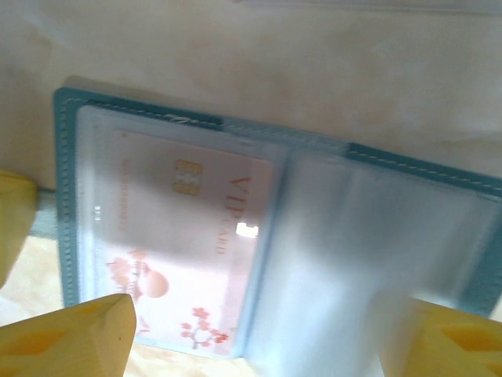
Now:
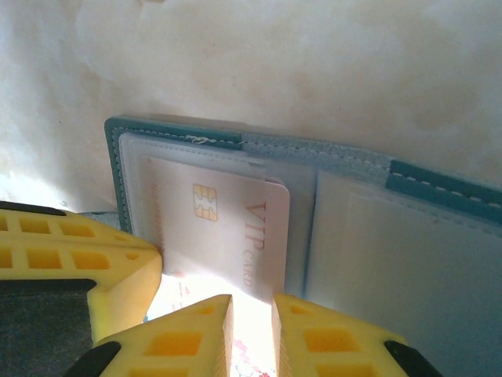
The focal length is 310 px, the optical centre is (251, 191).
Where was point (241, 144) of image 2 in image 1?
[222, 126]
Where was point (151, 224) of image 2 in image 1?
[112, 202]
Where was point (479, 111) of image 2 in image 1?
[393, 116]
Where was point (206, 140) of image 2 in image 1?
[187, 120]
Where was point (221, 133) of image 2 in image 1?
[202, 115]
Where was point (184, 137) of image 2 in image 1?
[162, 115]
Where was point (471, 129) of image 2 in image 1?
[388, 127]
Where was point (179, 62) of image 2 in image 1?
[162, 46]
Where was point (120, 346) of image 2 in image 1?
on the gripper
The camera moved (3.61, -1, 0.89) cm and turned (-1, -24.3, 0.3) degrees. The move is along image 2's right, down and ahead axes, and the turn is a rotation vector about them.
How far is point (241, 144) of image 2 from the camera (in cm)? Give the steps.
Same point in image 1: (222, 126)
Lens distortion: small
Corrected for the turn = (222, 126) rotated by (1, 24.3, -0.3) degrees = (357, 116)
Shift in x = 357 - 241 = 116 px
Pixels from centre = 357 - 251 = 106 px
Depth = (focal length · move right - pixels from centre · move ahead) / shift = (310 · 3.61 - 106 · 0.89) / 116 = (1119.1 - 94.34) / 116 = 1024.76 / 116 = 8.8 cm
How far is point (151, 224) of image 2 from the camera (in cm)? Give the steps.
Same point in image 1: (112, 202)
Lens distortion: small
Corrected for the turn = (112, 202) rotated by (1, 24.3, -0.3) degrees = (252, 196)
Shift in x = 252 - 151 = 101 px
Pixels from centre = 252 - 251 = 1 px
Depth = (focal length · move right - pixels from centre · move ahead) / shift = (310 · 3.61 - 1 · 0.89) / 101 = (1119.1 - 0.89) / 101 = 1118.21 / 101 = 11.1 cm
